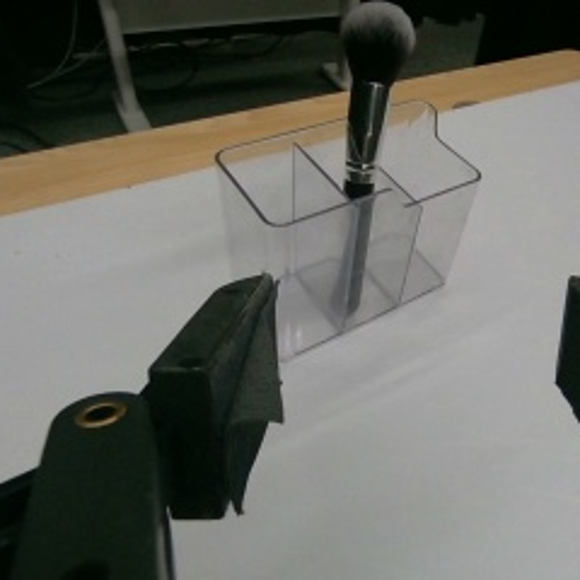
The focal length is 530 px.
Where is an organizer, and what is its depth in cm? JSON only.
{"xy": [286, 247], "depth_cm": 22.9}
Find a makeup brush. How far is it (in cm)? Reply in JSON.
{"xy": [378, 32], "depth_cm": 24.4}
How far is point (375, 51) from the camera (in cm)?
24.7
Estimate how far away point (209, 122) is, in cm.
47.4
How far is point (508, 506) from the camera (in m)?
0.253
